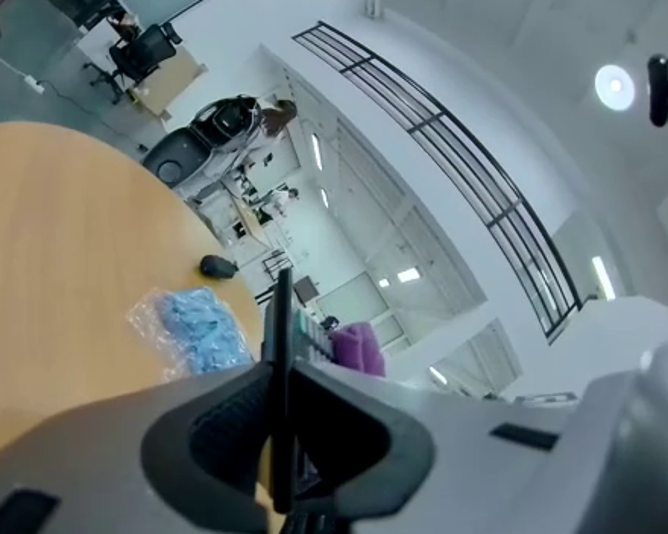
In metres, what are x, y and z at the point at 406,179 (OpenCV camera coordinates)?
(0.822, -0.947, 2.453)

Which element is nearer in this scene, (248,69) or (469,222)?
(469,222)

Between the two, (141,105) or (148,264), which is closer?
(148,264)

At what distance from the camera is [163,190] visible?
0.584 meters

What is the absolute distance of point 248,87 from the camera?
11.132 ft

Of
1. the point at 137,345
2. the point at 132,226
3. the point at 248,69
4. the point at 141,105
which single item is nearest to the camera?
the point at 137,345

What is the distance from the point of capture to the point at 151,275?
0.375 m

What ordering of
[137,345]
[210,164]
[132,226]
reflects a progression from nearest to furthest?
1. [137,345]
2. [132,226]
3. [210,164]

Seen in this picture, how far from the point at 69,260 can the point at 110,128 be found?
247.9 cm

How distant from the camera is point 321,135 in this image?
3946 millimetres

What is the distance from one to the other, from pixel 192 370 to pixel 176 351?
47 mm

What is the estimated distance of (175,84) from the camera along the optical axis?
237.9 cm

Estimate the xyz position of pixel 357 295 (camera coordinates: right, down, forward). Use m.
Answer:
(0.490, 0.581, 4.804)

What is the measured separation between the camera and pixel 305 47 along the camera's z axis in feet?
9.463

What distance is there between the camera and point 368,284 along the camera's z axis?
4.819 meters

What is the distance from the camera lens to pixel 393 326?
15.455ft

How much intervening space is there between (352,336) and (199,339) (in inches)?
12.65

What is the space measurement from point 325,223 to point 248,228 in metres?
2.253

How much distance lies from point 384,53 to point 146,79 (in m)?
3.743

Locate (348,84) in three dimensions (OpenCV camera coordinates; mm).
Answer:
(312, -2499, 2655)

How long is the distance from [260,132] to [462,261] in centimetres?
226.3

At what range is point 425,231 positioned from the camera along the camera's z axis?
3.059 metres

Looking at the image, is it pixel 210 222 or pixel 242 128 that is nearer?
pixel 242 128
